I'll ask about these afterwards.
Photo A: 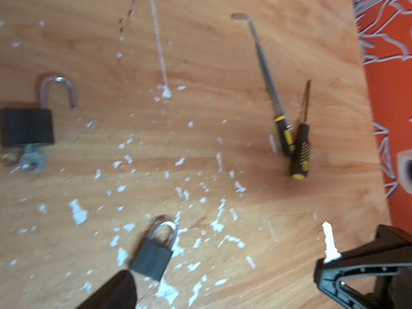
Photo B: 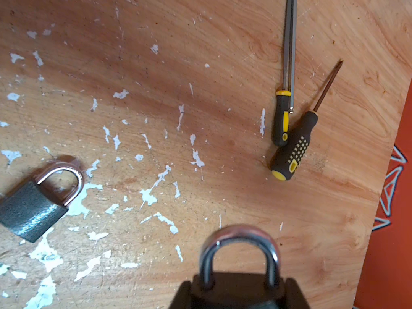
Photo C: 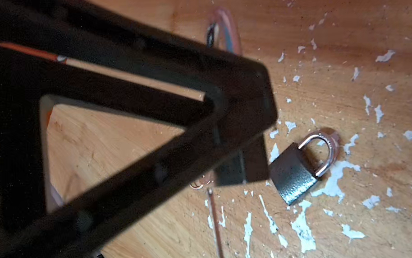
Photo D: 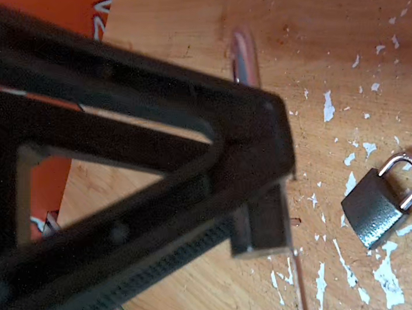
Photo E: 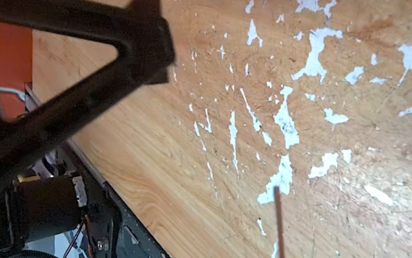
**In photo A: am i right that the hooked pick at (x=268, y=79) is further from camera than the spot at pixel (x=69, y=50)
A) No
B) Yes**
B

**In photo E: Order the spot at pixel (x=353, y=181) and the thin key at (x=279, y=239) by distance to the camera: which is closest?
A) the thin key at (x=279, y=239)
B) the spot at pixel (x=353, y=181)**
B

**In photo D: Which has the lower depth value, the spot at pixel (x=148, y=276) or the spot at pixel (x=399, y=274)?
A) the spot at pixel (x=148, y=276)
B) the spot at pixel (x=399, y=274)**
A

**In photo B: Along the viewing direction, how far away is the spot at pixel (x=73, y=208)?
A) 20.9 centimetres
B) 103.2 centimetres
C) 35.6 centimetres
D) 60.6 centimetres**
A

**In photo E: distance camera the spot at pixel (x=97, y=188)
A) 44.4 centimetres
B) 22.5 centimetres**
A

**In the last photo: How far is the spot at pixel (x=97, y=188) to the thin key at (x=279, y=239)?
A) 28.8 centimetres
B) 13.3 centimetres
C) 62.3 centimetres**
A

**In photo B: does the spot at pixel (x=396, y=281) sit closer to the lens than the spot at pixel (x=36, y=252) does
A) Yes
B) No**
B

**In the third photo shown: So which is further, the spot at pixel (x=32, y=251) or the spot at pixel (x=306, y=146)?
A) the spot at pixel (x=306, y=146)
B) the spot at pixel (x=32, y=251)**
A

